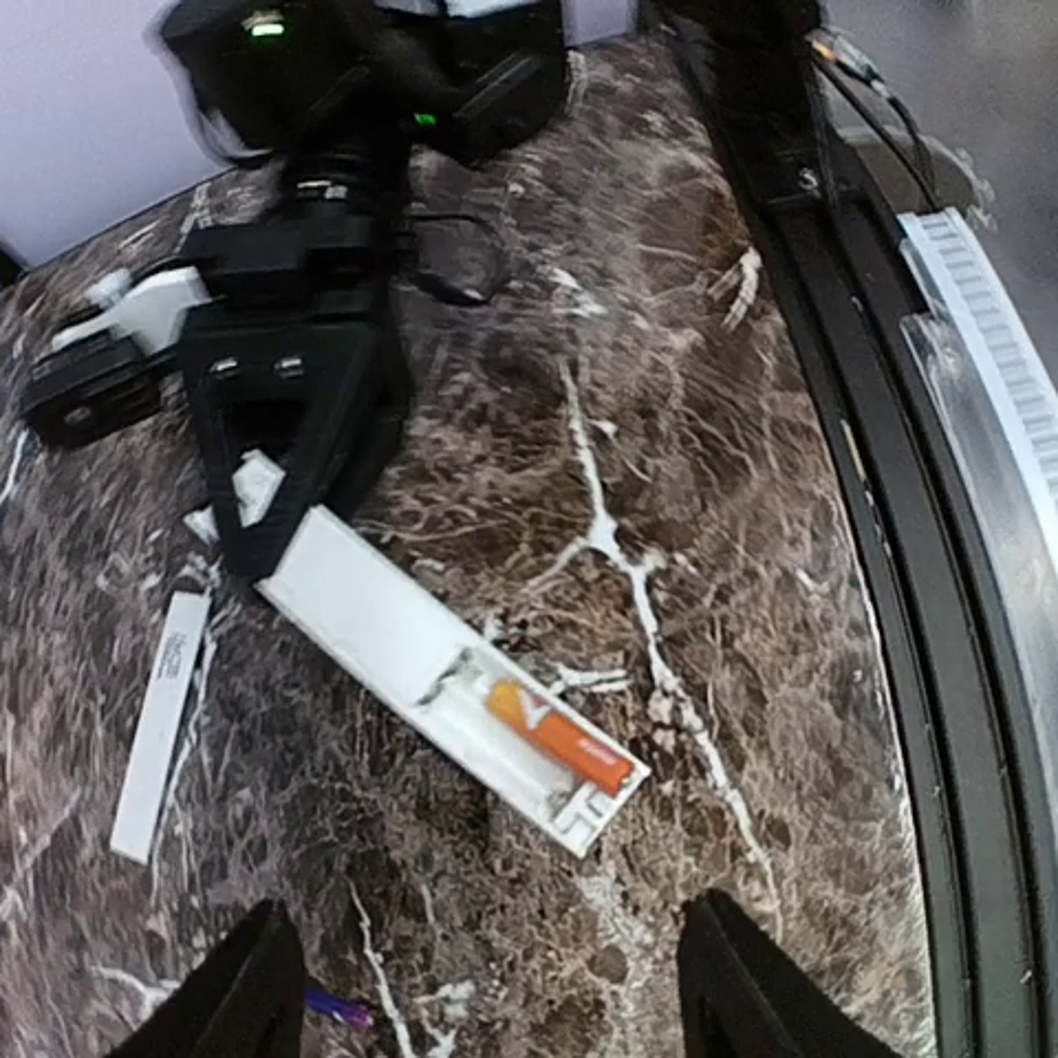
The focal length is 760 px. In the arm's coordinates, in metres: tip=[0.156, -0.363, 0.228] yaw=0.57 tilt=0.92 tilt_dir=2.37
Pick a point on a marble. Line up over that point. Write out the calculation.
Marble: at (609, 486)
Where the gripper would land: (647, 896)
Error right in the picture ~ -0.003 m
Error up in the picture ~ 0.185 m
Picture right, in the arm's axes = (cos(yaw), sin(yaw)) = (cos(0.57), sin(0.57)) = (0.842, 0.540)
Picture up, in the arm's axes = (-sin(yaw), cos(yaw)) = (-0.540, 0.842)
Move = error right * picture right + error up * picture up = -0.003 * (0.842, 0.540) + 0.185 * (-0.540, 0.842) = (-0.102, 0.154) m
New position = tip + move = (0.156, -0.363) + (-0.102, 0.154) = (0.054, -0.209) m
Length of the move = sqrt((-0.102)**2 + 0.154**2) = 0.185 m
Lined up before the move (within 0.02 m)? 0.185 >= 0.02, so no
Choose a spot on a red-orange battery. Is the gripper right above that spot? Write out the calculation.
Red-orange battery: at (510, 699)
Where the gripper would land: (647, 896)
Error right in the picture ~ -0.020 m
Error up in the picture ~ 0.054 m
Picture right, in the arm's axes = (cos(yaw), sin(yaw)) = (cos(0.57), sin(0.57)) = (0.842, 0.540)
Picture up, in the arm's axes = (-sin(yaw), cos(yaw)) = (-0.540, 0.842)
Move = error right * picture right + error up * picture up = -0.020 * (0.842, 0.540) + 0.054 * (-0.540, 0.842) = (-0.046, 0.035) m
New position = tip + move = (0.156, -0.363) + (-0.046, 0.035) = (0.110, -0.328) m
Length of the move = sqrt((-0.046)**2 + 0.035**2) = 0.058 m
Lined up (within 0.02 m)? 0.058 >= 0.02, so no
